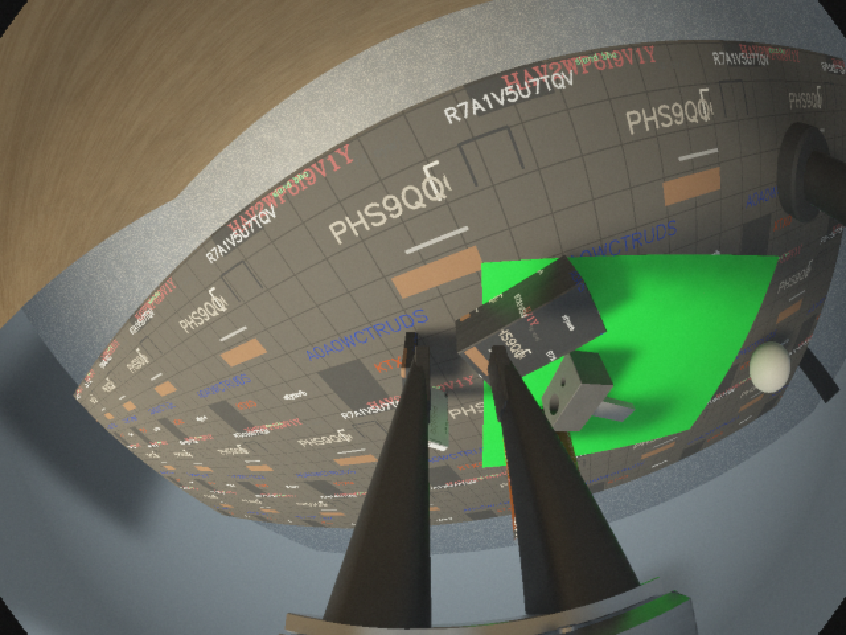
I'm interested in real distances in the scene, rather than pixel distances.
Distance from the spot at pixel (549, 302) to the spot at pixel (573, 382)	3.4 inches
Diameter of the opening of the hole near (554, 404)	0.7 inches
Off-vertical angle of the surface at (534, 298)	0°
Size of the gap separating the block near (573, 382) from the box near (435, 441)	3.4 inches
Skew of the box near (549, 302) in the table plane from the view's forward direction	47°
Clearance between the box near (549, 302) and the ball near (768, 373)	10.4 inches
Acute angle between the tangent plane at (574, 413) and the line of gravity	90°
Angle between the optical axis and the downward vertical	36°
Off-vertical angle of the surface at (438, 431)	0°
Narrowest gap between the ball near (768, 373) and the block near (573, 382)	9.2 inches
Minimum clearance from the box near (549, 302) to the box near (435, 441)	2.1 inches
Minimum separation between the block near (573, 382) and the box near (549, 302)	1.3 inches
